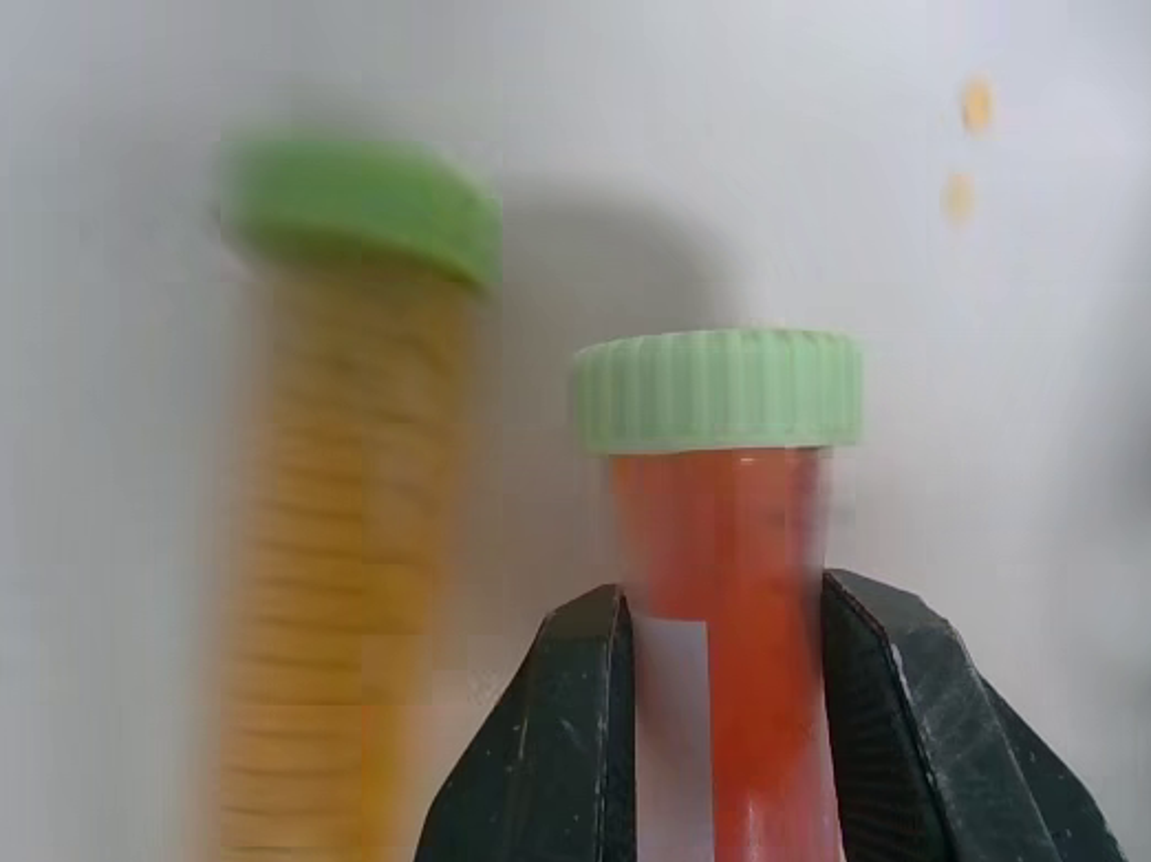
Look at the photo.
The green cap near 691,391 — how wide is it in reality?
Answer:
roughly 1.2 centimeters
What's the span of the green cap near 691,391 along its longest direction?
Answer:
I'd say 3.1 centimeters.
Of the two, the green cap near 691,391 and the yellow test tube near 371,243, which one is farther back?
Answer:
The yellow test tube is deeper.
